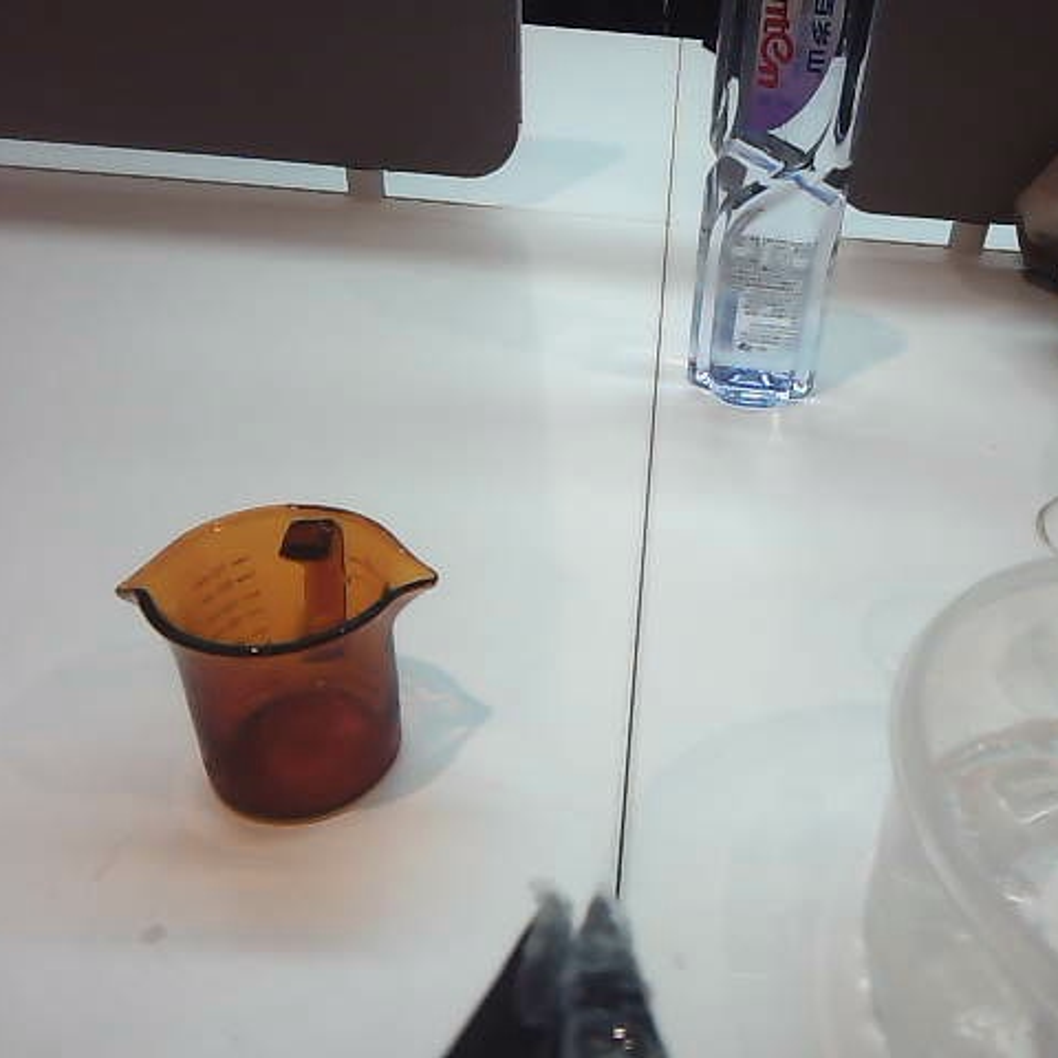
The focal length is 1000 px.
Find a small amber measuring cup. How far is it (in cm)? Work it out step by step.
Location: (276, 605)
Opposite edges: (242, 513), (374, 781)
Size in the image = √((374 − 242)² + (781 − 513)²) = 299 px
True size ≈ 7.8 cm
Depth = focal length × true size ÷ size in the image = 1000 × 7.8 ÷ 299 = 26.1 cm
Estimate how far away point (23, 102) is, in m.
0.628
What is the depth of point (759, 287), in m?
0.446
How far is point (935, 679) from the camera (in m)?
0.224
